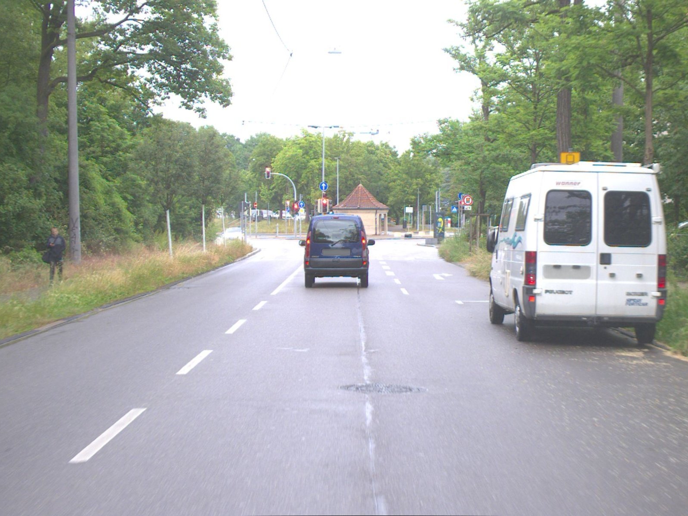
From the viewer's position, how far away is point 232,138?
56829 mm

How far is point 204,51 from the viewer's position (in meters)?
58.2

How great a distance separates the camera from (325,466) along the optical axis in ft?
31.6

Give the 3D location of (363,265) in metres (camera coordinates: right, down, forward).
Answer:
(0.49, 0.18, 36.10)

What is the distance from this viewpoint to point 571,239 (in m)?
19.8

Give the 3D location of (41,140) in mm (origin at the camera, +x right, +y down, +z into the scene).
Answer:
(-10965, -4217, 53528)

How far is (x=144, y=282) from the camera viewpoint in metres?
35.4

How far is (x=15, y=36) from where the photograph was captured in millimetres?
59949

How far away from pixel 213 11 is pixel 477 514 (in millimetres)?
49251

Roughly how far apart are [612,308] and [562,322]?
73 cm

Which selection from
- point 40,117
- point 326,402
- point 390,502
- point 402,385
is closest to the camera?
point 390,502

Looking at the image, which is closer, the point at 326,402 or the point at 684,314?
the point at 326,402

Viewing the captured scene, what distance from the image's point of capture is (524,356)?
18.2 m

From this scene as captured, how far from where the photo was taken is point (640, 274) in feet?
65.0

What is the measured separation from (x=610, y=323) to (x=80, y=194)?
153 feet

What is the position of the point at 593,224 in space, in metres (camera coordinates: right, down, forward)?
(3.36, -0.45, 19.81)

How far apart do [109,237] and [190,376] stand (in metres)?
50.0

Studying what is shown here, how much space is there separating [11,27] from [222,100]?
974 centimetres

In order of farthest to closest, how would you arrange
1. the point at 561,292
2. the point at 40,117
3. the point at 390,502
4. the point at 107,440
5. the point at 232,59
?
the point at 232,59
the point at 40,117
the point at 561,292
the point at 107,440
the point at 390,502

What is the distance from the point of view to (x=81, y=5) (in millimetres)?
53467

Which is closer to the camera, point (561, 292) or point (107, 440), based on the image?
point (107, 440)

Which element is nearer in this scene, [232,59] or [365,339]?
[365,339]

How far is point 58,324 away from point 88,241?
29.7 meters
